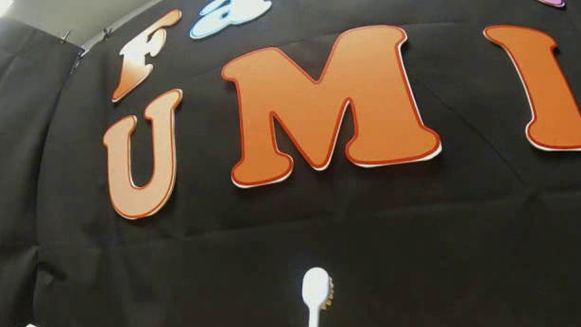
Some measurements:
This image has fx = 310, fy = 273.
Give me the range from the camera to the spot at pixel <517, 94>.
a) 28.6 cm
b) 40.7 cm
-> b
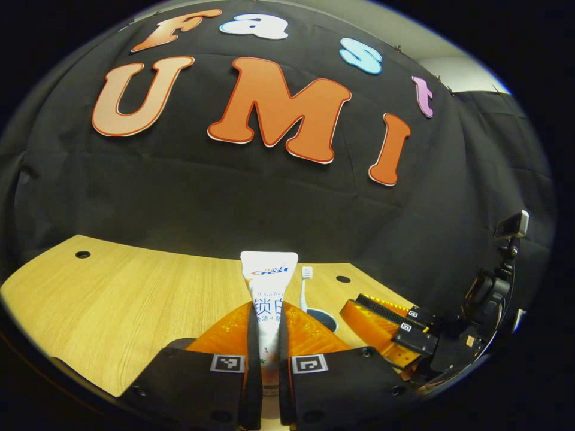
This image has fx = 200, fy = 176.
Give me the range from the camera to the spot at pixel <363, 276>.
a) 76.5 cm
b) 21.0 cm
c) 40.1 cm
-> a
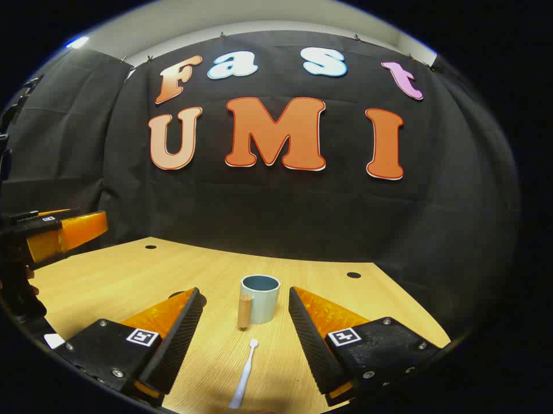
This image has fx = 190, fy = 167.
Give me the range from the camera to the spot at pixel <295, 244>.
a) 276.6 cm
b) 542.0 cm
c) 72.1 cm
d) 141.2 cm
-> c
